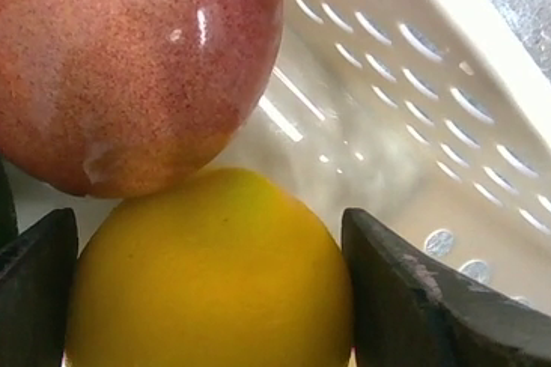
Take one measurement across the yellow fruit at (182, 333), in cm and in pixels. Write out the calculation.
True size ≈ 5.3 cm
Opposite edges: (68, 333), (351, 333)
Apparent size = 351 - 68 = 283 px
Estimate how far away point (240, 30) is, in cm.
9.3
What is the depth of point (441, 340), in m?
0.072
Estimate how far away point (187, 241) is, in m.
0.105
